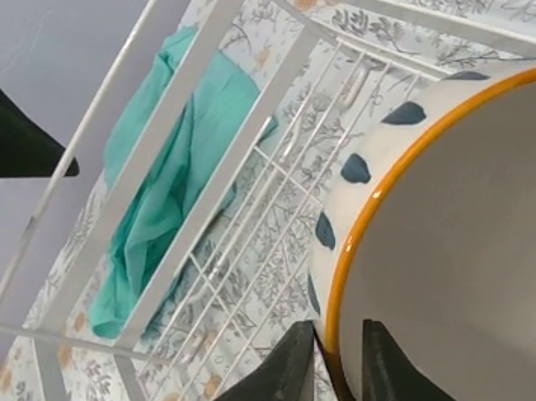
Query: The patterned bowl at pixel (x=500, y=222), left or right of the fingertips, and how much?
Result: 45 mm right
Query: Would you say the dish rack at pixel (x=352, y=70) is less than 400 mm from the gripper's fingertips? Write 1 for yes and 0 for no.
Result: 1
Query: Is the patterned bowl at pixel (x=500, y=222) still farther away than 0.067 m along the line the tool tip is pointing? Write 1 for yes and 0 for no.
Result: 0
